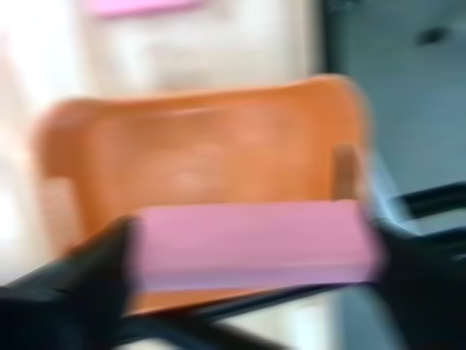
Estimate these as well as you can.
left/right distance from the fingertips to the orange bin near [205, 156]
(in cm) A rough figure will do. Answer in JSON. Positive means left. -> {"left_cm": 3}
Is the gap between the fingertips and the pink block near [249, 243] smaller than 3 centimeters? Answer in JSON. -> {"answer": true}
